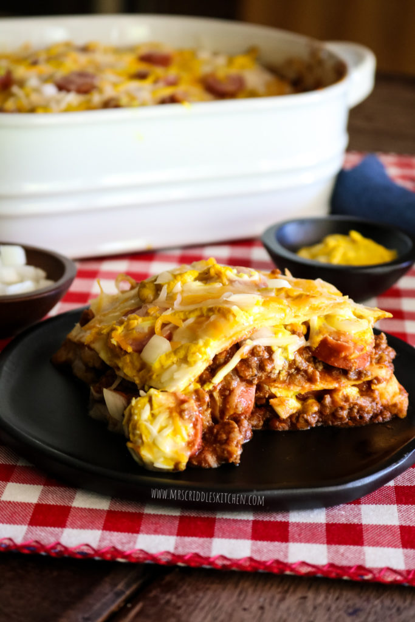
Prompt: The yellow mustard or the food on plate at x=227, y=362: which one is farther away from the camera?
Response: the yellow mustard

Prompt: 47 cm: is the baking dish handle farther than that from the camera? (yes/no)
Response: yes

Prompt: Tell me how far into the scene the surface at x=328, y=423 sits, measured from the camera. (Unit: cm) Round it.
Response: roughly 43 cm

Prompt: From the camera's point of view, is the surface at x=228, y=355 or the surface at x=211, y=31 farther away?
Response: the surface at x=211, y=31

